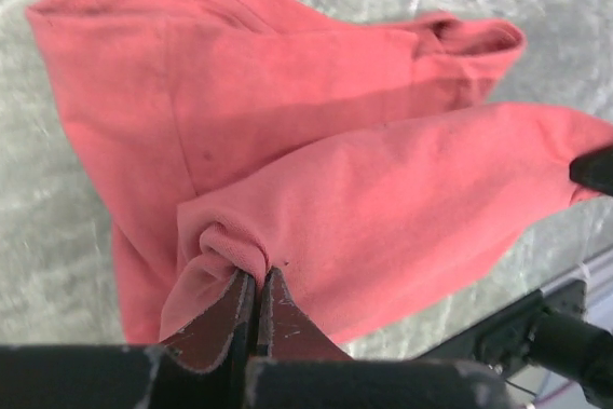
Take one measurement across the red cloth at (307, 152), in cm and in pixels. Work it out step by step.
Actual size ≈ 27.8 cm
Endpoints: (77, 152), (584, 152)
Apparent size = 584 − 77 = 507 px
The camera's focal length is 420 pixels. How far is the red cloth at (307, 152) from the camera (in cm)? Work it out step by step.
Distance from the camera = focal length × actual size ÷ apparent size = 420 × 27.8 ÷ 507 = 23.0 cm
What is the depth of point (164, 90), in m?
0.21
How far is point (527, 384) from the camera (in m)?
0.49
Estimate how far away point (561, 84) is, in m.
0.41
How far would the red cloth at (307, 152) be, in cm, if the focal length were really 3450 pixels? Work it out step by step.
Distance from the camera = focal length × actual size ÷ apparent size = 3450 × 27.8 ÷ 507 = 189.2 cm
